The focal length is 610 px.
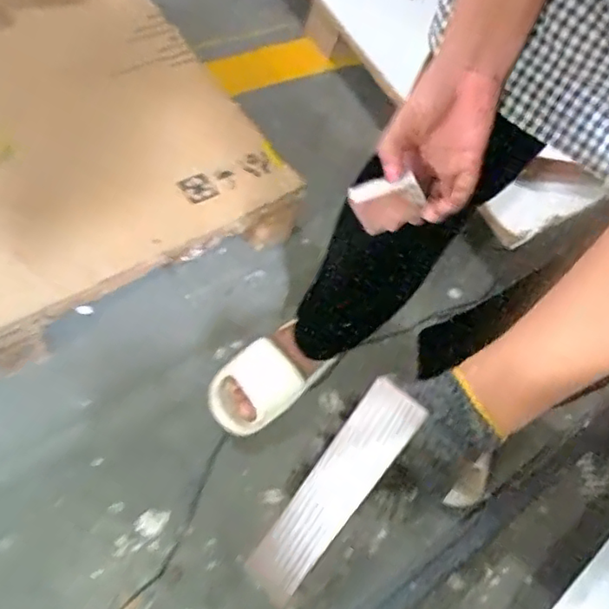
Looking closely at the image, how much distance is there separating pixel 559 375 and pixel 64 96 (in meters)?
1.053

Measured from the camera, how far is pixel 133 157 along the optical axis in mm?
1201

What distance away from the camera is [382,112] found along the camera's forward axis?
140.2 centimetres

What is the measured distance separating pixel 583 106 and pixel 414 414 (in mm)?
304

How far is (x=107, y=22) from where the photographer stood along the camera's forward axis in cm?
118.4

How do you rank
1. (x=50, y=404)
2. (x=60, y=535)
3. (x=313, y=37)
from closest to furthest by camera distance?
1. (x=60, y=535)
2. (x=50, y=404)
3. (x=313, y=37)

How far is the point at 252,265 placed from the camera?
1.085 meters

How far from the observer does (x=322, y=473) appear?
42.0 centimetres

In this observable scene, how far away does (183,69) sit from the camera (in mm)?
1258

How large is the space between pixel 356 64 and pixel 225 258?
24.49 inches

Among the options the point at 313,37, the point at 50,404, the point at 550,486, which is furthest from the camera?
the point at 313,37

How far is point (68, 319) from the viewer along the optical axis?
3.155ft

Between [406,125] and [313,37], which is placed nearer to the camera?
[406,125]

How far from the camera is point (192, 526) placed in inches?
33.86

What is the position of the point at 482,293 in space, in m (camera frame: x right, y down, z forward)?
(0.332, -0.020, 1.145)

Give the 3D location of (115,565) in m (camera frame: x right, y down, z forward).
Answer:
(-0.255, 0.352, 0.818)

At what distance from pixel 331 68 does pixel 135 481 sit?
38.41 inches

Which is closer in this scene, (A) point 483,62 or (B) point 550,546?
(A) point 483,62

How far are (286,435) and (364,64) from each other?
84.7cm

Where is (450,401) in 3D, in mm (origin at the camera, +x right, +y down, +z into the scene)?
(110, 73, 462)

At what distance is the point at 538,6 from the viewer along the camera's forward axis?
0.479 m

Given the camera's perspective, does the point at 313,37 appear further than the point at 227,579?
Yes

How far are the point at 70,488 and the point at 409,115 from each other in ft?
2.255
